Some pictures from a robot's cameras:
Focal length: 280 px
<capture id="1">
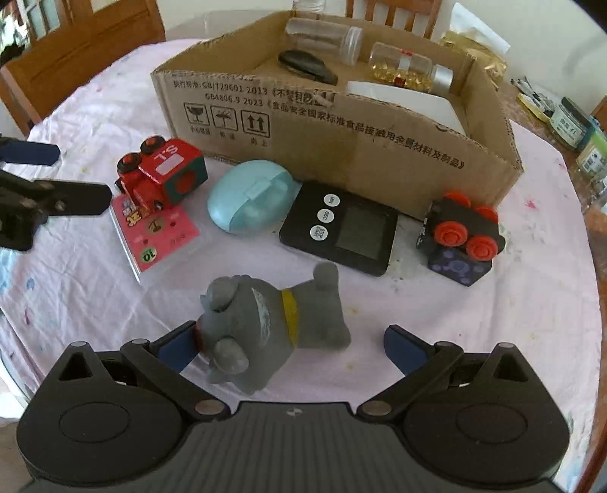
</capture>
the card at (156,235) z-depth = 6.5 inches
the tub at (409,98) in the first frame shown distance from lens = 6.6 inches
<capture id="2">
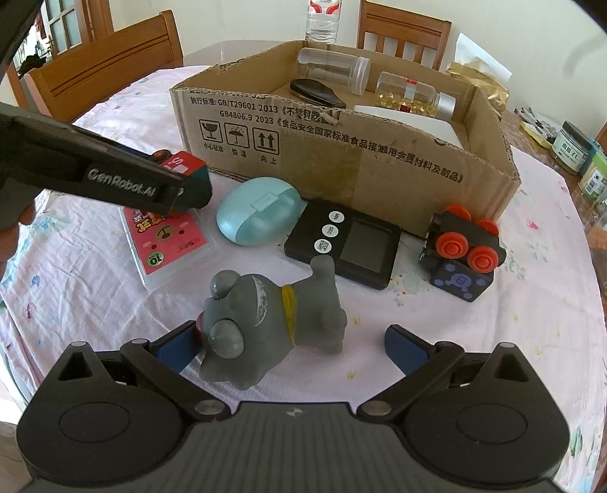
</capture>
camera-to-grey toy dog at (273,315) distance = 4.3 inches
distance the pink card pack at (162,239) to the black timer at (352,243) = 4.9 inches
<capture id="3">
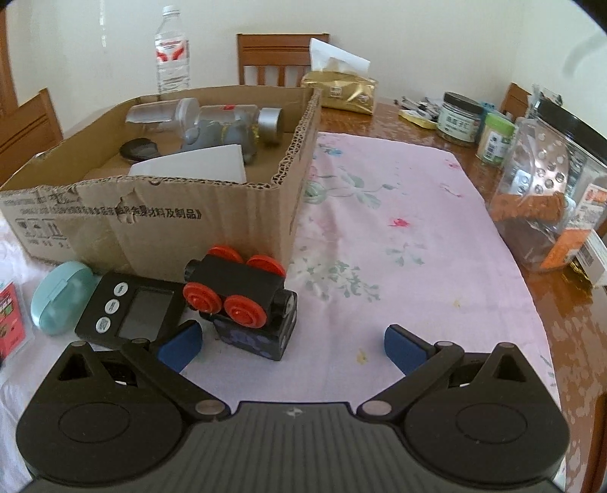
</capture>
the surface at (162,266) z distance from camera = 6.0 inches
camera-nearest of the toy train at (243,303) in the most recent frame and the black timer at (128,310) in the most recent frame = the toy train
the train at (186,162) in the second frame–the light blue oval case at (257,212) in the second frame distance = 2.4 inches
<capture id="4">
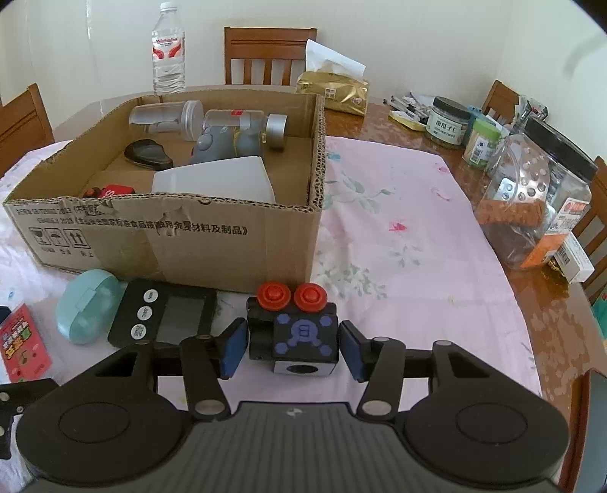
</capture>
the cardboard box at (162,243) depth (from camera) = 5.9 inches
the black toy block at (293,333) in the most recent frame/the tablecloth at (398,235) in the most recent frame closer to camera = the black toy block
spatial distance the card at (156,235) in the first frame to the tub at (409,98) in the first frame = 7.9 inches
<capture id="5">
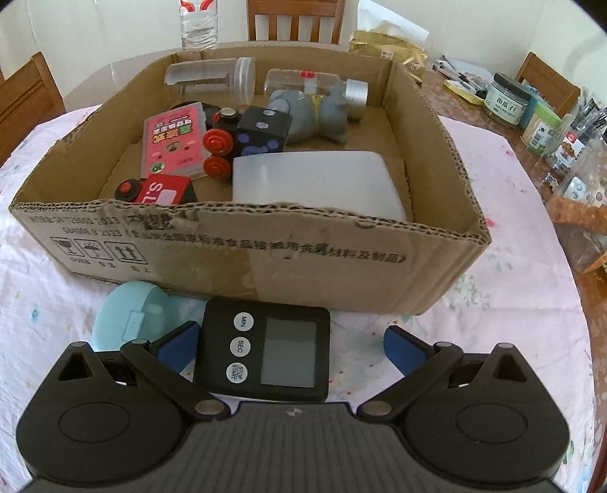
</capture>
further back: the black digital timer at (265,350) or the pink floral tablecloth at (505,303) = the pink floral tablecloth
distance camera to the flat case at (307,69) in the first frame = 9.6 inches
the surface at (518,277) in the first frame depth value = 6.6 inches
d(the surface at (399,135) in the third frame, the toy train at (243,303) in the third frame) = 14.9 inches
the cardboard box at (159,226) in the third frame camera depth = 5.1 inches
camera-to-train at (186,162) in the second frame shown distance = 6.8 inches
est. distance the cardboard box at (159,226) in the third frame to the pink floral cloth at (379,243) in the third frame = 5.9 inches
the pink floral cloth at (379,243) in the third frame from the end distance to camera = 8.0 inches
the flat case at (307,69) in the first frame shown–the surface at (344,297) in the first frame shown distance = 9.3 inches
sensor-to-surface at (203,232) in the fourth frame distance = 5.6 inches
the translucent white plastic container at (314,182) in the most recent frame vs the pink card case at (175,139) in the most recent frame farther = the pink card case
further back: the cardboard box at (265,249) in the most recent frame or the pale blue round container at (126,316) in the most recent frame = the pale blue round container
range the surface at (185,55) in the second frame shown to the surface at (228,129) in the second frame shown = 21.9 inches
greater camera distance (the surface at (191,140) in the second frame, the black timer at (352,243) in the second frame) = the surface at (191,140) in the second frame
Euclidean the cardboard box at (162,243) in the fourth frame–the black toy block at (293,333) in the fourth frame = 3.6 inches
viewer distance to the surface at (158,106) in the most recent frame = 9.4 inches
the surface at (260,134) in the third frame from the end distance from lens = 10.5 inches
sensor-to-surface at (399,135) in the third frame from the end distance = 14.7 inches
